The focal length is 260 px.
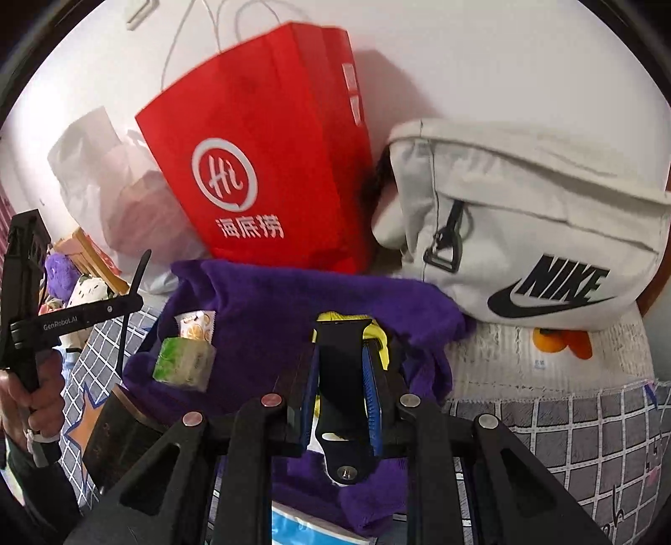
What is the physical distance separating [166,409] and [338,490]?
19.2 centimetres

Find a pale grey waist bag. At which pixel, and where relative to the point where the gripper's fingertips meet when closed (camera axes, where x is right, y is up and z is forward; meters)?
(524,218), offset (0.136, 0.086, 0.023)

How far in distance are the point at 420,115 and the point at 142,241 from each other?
39.6cm

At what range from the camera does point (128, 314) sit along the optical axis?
0.187 m

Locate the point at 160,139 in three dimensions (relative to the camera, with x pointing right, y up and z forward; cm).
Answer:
(-20.2, 16.3, 20.2)

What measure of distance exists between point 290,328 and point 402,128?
0.220 metres

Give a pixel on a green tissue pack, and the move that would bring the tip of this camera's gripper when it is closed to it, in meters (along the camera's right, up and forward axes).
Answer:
[185, 365], offset (-0.169, -0.049, 0.103)

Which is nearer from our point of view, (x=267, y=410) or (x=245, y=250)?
(x=267, y=410)

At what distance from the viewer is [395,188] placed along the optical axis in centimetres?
24.0

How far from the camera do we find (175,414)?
20.3cm

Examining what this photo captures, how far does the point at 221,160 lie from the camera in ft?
0.679

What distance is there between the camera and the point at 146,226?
0.284 metres

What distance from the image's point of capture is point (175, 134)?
193mm

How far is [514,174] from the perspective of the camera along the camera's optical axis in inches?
5.71

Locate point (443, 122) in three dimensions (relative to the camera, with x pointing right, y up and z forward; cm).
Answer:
(7.7, 12.2, 15.5)

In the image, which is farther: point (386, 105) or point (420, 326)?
point (386, 105)

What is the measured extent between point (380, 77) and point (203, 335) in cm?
35.9

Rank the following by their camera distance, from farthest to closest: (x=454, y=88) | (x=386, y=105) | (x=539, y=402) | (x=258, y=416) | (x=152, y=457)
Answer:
(x=386, y=105), (x=454, y=88), (x=539, y=402), (x=258, y=416), (x=152, y=457)

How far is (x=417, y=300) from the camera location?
0.723 feet
